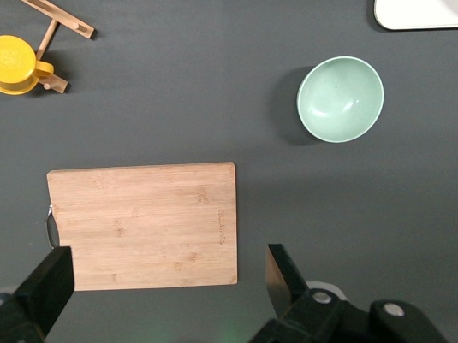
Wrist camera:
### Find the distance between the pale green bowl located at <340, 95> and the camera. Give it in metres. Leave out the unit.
0.552

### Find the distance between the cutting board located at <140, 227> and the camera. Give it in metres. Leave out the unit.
0.601

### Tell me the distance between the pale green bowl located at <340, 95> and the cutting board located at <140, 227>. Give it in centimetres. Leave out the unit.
41.5

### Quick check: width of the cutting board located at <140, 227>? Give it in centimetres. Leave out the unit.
32.4

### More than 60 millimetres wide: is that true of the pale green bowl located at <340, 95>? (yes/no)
yes

